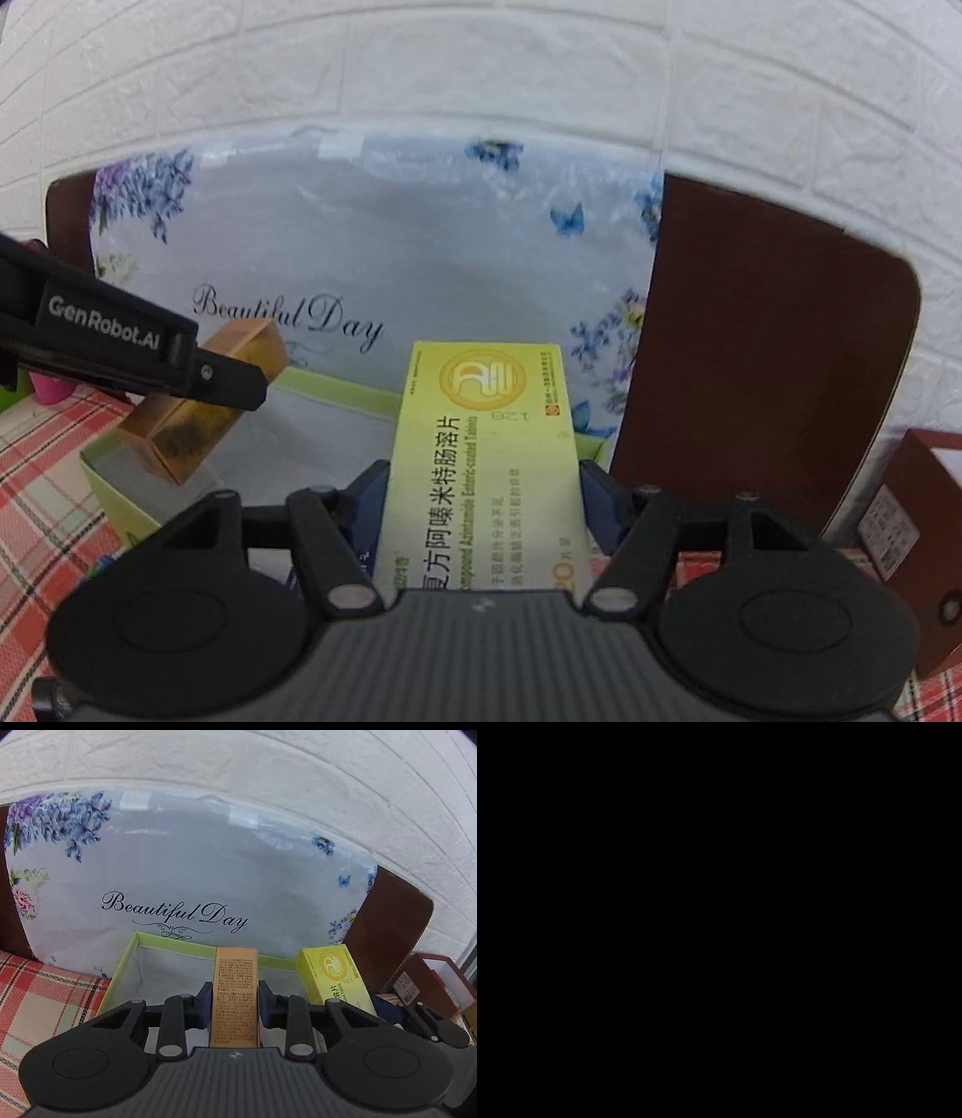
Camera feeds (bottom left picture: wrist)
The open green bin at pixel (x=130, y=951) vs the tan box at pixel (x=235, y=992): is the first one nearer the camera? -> No
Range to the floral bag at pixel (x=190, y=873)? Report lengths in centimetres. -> 21.7
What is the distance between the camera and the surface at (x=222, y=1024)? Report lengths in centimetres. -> 12.5
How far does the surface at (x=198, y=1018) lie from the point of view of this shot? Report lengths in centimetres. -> 9.7
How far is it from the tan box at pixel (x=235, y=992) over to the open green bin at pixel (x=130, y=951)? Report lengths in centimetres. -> 15.1
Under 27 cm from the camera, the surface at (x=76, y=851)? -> Yes
